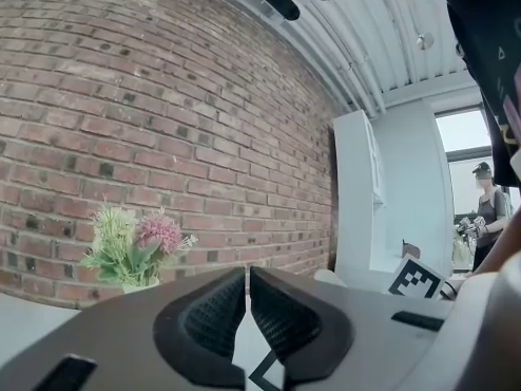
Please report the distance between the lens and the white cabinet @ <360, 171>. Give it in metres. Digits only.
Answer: 1.070
